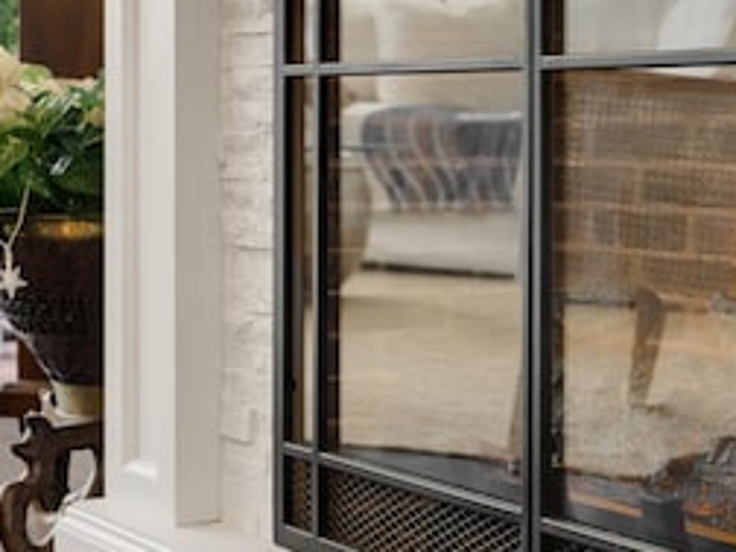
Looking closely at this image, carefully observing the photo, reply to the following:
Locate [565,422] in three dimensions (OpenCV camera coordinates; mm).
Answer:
(163, 120, 1454)

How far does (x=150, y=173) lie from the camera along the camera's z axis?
73.4 inches

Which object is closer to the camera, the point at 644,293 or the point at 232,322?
the point at 644,293

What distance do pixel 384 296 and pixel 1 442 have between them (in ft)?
5.62

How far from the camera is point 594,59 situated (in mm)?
1397

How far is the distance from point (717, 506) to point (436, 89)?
46cm

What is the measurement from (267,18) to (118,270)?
34 cm

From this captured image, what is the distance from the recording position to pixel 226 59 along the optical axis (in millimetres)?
1837

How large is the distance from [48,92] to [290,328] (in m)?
0.60

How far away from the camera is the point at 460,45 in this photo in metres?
1.55

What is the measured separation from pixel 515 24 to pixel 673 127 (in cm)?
21

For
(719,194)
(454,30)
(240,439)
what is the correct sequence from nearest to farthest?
(719,194) < (454,30) < (240,439)

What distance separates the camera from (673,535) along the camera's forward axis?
1369mm

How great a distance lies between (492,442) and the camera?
1.55m

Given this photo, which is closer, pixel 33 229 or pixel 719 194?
pixel 719 194

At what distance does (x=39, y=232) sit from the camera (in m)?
2.10

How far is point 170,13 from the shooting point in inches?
71.4

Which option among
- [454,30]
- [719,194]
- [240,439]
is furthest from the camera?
[240,439]

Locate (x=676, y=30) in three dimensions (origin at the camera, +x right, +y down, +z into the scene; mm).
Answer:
(236, -188, 1337)

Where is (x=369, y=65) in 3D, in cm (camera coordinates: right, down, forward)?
(0, -20, 164)

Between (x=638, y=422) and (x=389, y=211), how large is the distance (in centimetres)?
35

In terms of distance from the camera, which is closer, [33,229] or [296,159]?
[296,159]

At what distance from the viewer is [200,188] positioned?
1.83m
